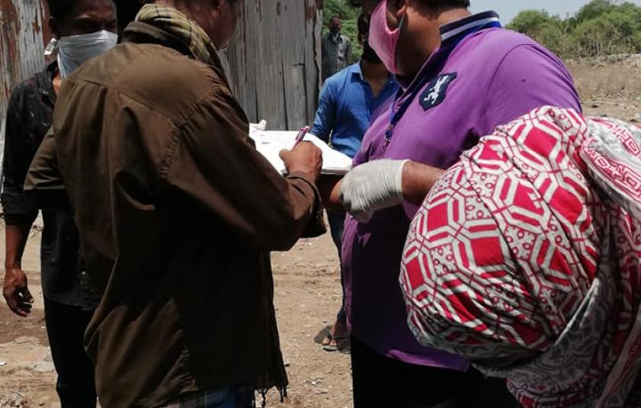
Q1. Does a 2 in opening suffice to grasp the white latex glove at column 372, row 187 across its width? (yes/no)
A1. no

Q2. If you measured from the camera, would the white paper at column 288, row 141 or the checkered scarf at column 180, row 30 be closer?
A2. the checkered scarf

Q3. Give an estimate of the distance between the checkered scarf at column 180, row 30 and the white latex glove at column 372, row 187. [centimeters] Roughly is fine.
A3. about 49 cm

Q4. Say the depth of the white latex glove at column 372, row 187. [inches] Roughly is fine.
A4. about 81 in

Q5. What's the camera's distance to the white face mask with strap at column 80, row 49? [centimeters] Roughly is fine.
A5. about 283 cm

